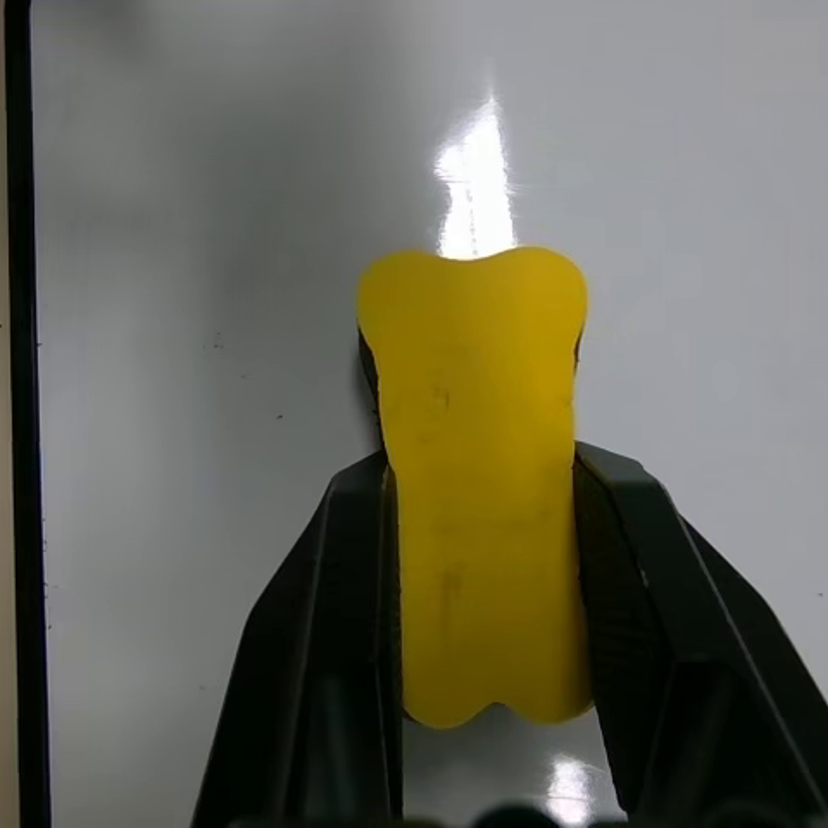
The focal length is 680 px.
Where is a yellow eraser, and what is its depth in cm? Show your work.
Position in the image: (475, 502)
Endpoints: (471, 259), (484, 709)
Apparent size = sqrt((484 - 471)^2 + (709 - 259)^2) = 450 px
Real size: about 6.0 cm
Distance = focal length * real size / apparent size = 680 * 6.0 / 450 = 9.1 cm
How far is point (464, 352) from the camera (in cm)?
9.3
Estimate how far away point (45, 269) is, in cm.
12.1
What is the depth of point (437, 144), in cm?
13.0
